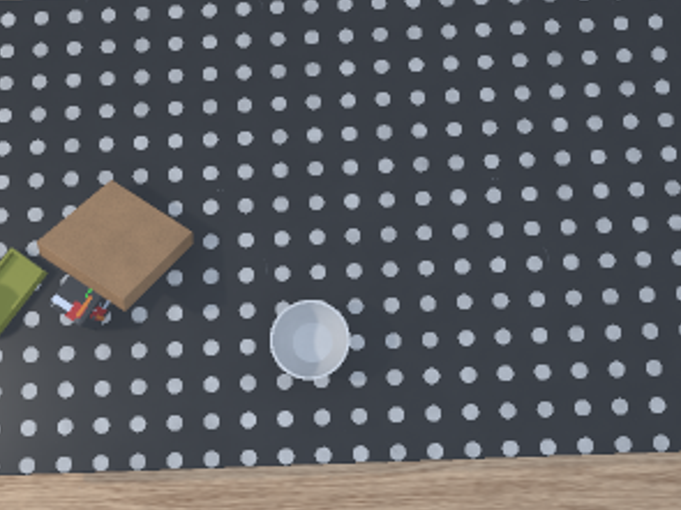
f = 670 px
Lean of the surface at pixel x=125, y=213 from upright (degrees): 64 deg
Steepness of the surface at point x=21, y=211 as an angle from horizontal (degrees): 0 deg
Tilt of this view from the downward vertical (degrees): 13 deg
